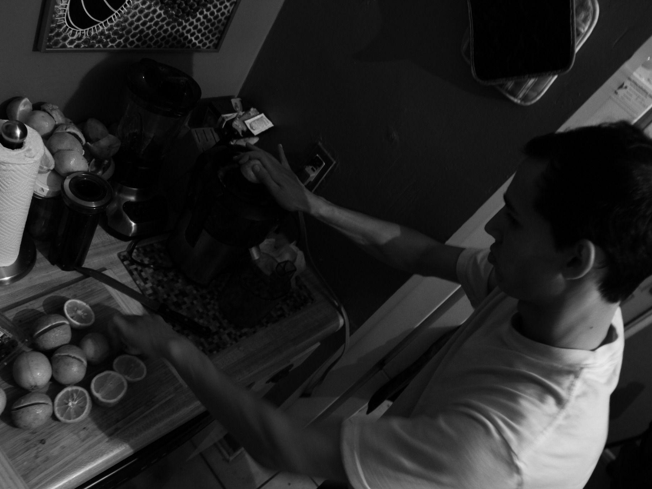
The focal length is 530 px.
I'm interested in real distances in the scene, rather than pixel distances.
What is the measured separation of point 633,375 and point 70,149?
8.84 ft

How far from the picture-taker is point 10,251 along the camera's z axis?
41.5 inches

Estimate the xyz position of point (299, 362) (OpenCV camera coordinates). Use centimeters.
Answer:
(-8, 37, 168)

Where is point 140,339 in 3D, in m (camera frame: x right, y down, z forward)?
(-0.35, 0.18, 1.01)

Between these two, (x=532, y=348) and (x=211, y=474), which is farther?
(x=211, y=474)

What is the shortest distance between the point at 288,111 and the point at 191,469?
151cm

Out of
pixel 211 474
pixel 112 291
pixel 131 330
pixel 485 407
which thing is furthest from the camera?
pixel 211 474

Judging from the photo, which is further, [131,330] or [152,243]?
[152,243]

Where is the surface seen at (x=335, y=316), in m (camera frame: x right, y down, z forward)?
(0.03, 0.21, 1.53)

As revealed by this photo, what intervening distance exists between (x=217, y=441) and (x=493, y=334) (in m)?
1.57

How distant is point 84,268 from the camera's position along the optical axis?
3.85ft

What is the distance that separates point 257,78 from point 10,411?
1.09m

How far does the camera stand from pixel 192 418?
119cm

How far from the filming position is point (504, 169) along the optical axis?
1.19 meters

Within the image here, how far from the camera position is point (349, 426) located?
2.86ft

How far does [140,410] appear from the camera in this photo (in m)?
1.06

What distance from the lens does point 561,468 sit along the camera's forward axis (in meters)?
0.86

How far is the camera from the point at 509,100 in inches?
45.1

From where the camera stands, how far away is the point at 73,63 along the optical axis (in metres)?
1.21

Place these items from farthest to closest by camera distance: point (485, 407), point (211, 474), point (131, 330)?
1. point (211, 474)
2. point (131, 330)
3. point (485, 407)

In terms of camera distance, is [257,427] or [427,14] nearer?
[257,427]

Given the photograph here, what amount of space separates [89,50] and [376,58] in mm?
671

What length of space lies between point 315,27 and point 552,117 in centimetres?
66
